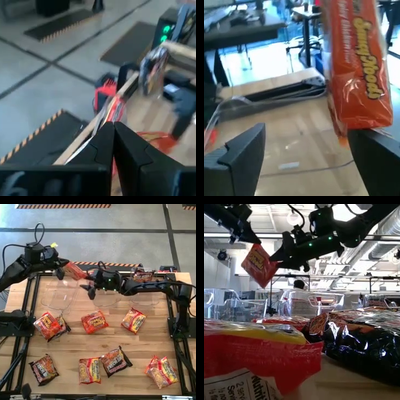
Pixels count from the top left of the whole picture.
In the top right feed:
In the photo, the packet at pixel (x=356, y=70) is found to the right of the gripper.
